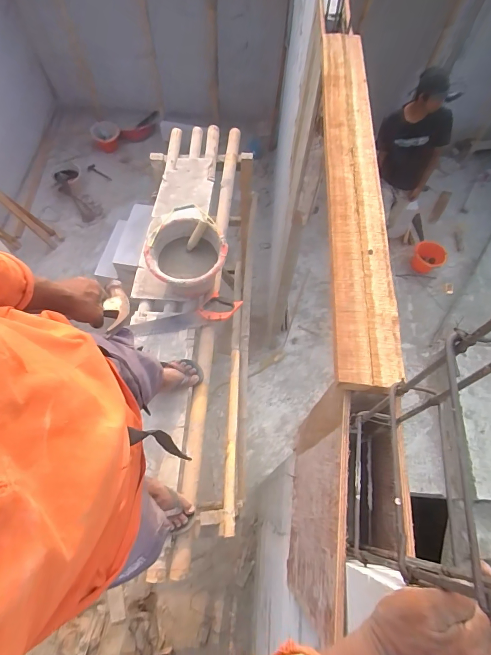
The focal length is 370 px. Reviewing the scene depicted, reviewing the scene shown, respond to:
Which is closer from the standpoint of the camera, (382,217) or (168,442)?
(168,442)

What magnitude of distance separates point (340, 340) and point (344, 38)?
0.970m

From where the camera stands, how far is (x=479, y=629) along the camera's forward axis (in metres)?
0.291

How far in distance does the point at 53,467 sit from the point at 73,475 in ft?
0.062

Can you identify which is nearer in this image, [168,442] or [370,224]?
[168,442]

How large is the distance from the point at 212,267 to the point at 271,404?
68.00 inches

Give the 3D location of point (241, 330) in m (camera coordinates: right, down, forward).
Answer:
(-0.024, 0.019, 2.007)

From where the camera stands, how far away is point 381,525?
0.609 m

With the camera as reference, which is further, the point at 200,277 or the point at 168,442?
the point at 200,277

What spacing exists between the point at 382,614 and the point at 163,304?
125.5 cm

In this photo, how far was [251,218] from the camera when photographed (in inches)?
85.50

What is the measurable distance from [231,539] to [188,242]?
1963 mm

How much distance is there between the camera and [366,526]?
62.6cm

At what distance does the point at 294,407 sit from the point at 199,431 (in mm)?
1655

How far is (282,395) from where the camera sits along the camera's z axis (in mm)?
2809

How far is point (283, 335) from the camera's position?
9.658ft

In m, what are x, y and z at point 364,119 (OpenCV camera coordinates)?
(0.289, -0.506, 0.890)

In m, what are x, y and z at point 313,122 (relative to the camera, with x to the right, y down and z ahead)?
(0.244, -0.736, 1.312)

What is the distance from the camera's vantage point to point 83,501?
0.251 metres

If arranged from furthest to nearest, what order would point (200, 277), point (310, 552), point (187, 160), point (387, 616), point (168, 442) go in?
point (187, 160) > point (200, 277) > point (310, 552) > point (168, 442) > point (387, 616)

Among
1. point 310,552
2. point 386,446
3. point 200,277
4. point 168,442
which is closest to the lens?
point 168,442

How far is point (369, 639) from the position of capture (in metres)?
0.309

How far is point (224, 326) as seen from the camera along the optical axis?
2569 millimetres
